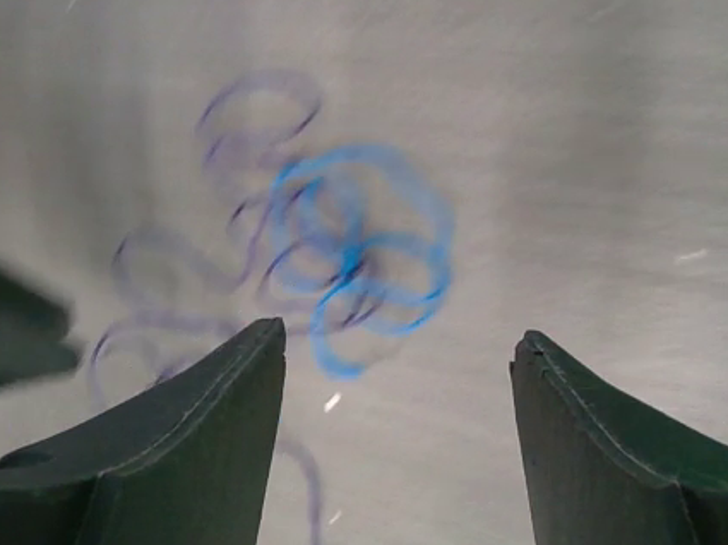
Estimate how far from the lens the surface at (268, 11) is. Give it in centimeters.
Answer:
28.9 cm
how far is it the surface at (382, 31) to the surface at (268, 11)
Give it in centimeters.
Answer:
5.7 cm
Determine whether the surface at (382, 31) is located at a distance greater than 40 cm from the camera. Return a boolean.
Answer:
false
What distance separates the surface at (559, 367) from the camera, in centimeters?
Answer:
11.4 cm
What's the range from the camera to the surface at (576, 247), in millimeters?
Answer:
247 mm
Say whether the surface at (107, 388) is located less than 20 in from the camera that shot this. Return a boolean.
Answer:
true
